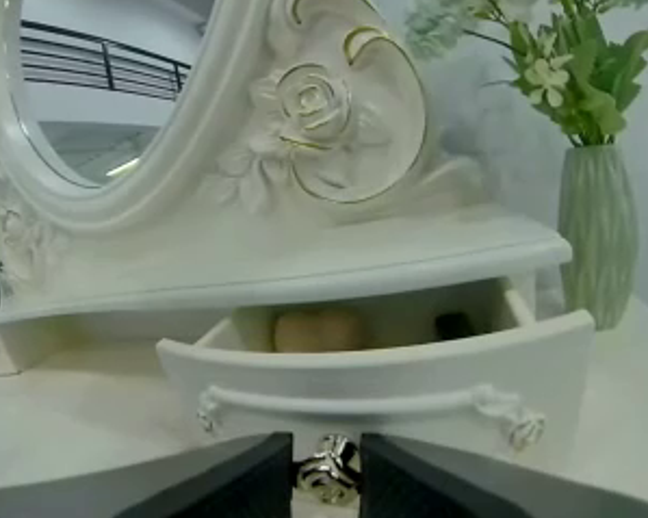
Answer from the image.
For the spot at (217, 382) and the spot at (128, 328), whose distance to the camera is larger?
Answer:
the spot at (128, 328)
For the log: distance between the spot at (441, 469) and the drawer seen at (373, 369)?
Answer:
0.035 m
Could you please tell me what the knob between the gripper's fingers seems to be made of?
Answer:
It seems to be made of shiny, silvery metal.
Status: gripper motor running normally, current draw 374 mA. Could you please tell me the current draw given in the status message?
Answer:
The current draw is given as 374 mA.
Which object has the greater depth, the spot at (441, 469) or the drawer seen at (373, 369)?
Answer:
the drawer seen at (373, 369)
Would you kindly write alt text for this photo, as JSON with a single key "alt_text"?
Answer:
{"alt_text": "A robot gripper in front of an ornate dressing table with an open drawer, a mirror and a vase of flowers."}
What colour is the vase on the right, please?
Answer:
The vase is pale green.
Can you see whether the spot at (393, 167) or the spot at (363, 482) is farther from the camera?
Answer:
the spot at (393, 167)
